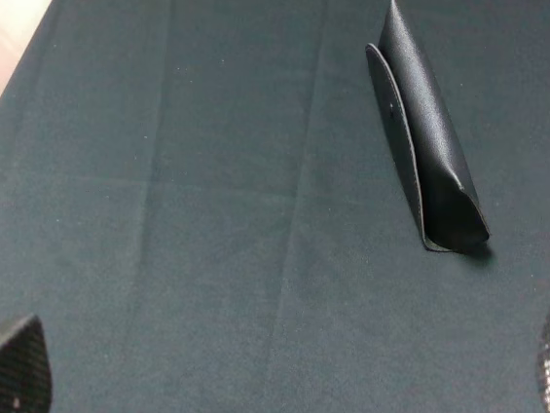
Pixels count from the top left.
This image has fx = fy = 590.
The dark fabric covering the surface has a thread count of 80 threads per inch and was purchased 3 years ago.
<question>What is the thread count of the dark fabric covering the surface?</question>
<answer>The thread count of the fabric is 80 threads per inch.</answer>
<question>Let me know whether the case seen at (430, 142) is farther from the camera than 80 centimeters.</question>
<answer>Nope.</answer>
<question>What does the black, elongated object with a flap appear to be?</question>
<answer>It appears to be a soft case for eyeglasses.</answer>
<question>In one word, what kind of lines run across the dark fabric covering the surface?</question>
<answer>Creases</answer>
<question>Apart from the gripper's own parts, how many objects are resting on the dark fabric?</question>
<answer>Only one</answer>
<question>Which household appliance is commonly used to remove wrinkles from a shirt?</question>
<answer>A clothes iron</answer>
